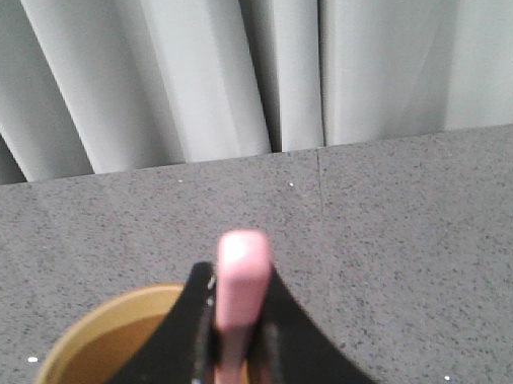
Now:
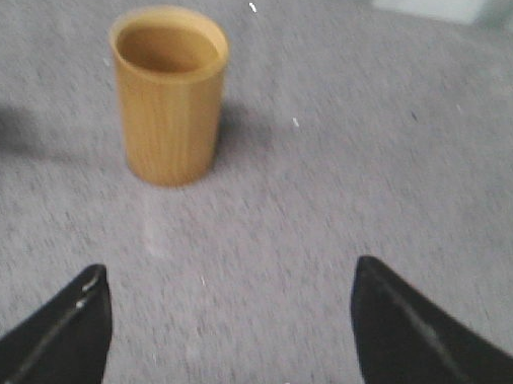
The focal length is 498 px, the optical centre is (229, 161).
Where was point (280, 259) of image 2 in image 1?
out of view
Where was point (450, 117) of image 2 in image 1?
out of view
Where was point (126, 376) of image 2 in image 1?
out of view
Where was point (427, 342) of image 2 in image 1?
on the gripper
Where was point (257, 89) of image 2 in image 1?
[333, 316]
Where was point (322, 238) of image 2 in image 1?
out of view
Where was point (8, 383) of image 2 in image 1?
on the gripper
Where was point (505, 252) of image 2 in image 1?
out of view
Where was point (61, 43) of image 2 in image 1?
[39, 321]
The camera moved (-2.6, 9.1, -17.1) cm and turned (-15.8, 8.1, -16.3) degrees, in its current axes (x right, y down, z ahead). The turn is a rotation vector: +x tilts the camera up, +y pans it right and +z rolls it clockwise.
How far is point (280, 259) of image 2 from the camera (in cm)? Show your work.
Same point in image 1: out of view, so can't triangulate
Estimated depth ~ 39.2 cm
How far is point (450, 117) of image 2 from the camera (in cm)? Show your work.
Same point in image 1: out of view, so can't triangulate
Estimated depth ~ 51.7 cm
